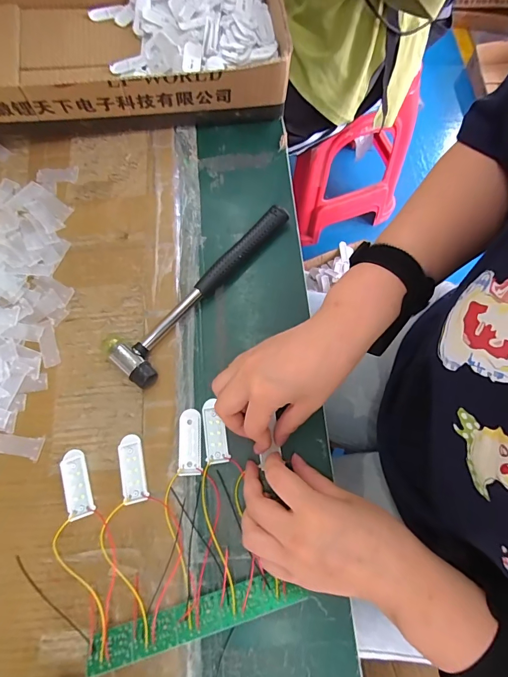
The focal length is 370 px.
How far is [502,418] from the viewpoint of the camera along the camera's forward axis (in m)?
0.210

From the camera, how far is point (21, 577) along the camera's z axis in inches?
12.17

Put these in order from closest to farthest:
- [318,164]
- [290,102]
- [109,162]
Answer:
[109,162]
[290,102]
[318,164]

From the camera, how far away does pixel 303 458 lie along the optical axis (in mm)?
332

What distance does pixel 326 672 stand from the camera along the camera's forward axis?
29.2 cm

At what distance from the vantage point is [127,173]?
433 mm

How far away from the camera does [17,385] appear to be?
1.164ft

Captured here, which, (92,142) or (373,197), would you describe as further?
(373,197)

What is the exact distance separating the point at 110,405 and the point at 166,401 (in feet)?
0.175

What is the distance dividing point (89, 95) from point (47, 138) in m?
0.104

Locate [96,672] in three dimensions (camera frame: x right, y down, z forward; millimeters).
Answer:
(-118, 250, 278)

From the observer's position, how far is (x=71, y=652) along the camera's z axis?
0.297 metres

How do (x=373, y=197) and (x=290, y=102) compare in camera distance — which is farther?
(x=373, y=197)

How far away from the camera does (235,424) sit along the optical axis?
32.2 centimetres

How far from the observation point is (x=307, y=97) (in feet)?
2.311

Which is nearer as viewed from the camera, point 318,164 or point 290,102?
point 290,102

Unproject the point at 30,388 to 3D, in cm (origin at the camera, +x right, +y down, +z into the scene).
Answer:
(-21.4, 4.8, 35.6)

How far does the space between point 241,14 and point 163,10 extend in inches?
4.29

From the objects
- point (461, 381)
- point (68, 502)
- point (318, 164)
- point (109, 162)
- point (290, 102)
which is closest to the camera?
point (461, 381)

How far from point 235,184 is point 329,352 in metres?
0.261

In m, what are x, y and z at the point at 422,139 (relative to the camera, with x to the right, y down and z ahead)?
(0.619, -0.731, 1.365)

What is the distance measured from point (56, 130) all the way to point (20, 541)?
446 mm

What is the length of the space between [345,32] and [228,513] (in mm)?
762
